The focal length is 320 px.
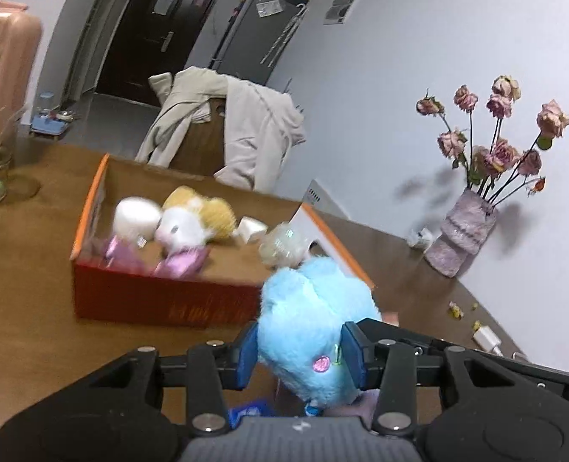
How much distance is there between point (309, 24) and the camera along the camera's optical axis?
7.583 ft

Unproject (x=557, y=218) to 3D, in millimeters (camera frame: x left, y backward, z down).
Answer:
(-698, -594, -48)

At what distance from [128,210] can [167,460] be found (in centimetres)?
36.1

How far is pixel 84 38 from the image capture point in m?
2.471

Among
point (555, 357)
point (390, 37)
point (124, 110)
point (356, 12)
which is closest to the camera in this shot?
point (555, 357)

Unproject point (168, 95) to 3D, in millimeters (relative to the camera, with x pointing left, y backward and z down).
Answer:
(413, -1003, -483)

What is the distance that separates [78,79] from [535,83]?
163.49 inches

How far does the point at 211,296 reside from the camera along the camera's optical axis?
0.884 feet

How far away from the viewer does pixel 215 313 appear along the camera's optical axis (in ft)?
0.941

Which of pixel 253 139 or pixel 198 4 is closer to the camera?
pixel 253 139

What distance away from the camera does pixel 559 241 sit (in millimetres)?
578

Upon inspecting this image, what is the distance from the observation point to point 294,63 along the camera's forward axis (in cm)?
236.5

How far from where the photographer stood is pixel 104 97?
3.626m

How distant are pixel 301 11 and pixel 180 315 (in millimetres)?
3091

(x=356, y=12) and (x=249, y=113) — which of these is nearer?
(x=249, y=113)

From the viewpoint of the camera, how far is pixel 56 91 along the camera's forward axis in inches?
88.58

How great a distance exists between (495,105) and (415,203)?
536 mm

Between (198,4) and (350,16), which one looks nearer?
(350,16)

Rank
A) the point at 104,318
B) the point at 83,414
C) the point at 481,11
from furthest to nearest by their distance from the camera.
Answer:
the point at 481,11
the point at 104,318
the point at 83,414

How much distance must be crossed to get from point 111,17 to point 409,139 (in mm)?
4001

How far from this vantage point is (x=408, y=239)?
0.885m

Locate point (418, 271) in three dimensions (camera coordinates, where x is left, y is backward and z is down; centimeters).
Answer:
(-32.9, -72.5, 9.7)

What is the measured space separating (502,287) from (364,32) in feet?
5.250
